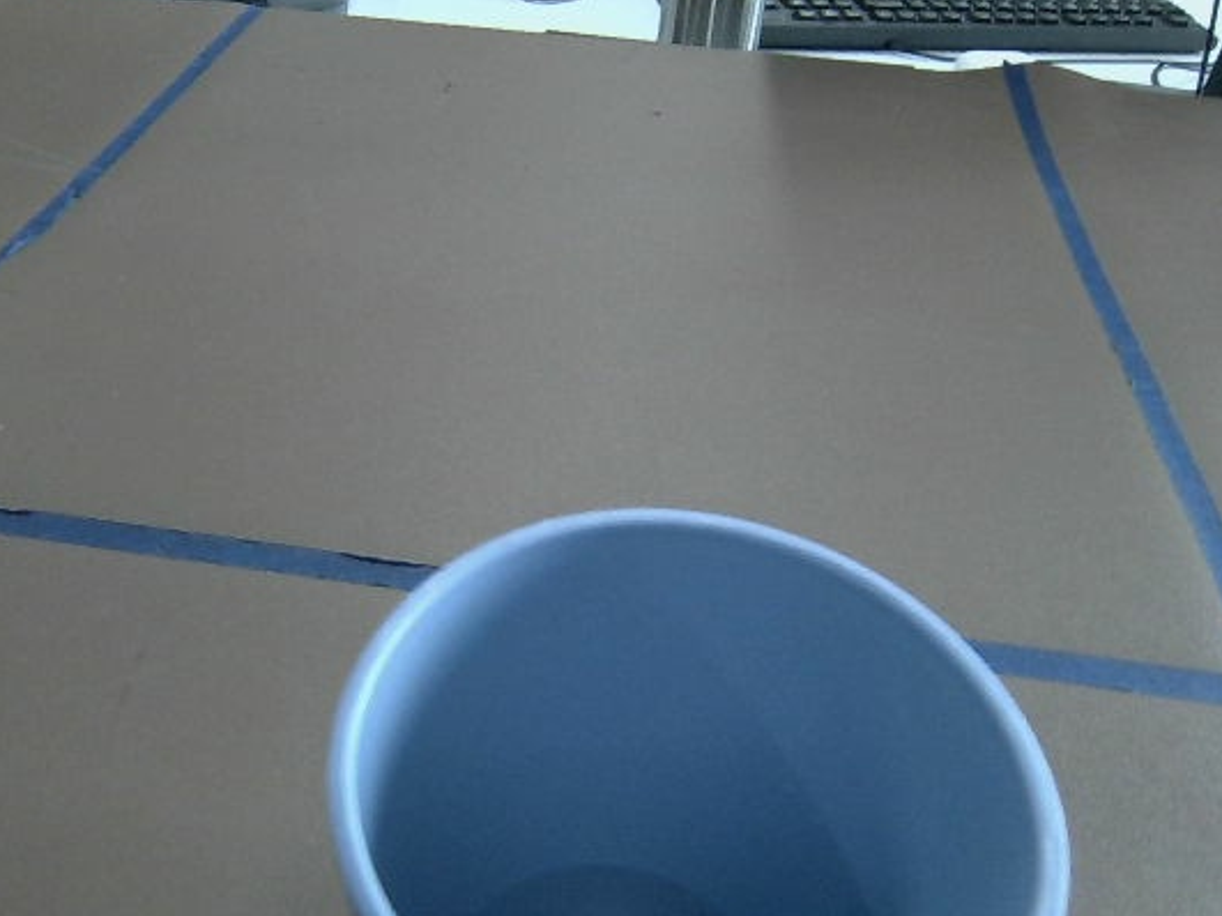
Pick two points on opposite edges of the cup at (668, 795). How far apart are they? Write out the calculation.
Physical size: about 7.9 cm
Edges: (330, 795), (1057, 795)
Size in pixels = 1057 - 330 = 727 px
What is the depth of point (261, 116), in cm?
48.5
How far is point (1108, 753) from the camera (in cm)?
24.9
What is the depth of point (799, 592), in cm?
14.3
